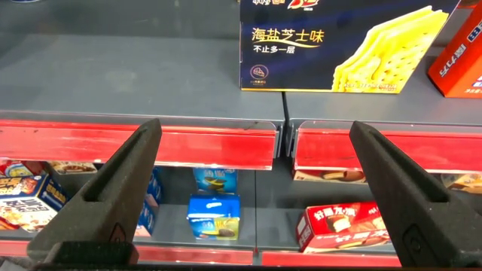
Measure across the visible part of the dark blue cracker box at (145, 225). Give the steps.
Physical size: about 5.8 cm
Endpoints: (142, 236), (150, 208)
Apparent size = sqrt((150 - 142)^2 + (236 - 208)^2) = 29 px
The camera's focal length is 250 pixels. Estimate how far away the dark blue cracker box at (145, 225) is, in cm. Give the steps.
Distance = focal length * physical size / apparent size = 250 * 5.8 / 29 = 50.0 cm
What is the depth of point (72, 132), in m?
0.23
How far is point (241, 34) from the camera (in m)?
0.20
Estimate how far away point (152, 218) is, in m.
0.55
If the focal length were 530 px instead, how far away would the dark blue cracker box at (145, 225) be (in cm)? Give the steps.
Distance = focal length * physical size / apparent size = 530 * 5.8 / 29 = 106.0 cm
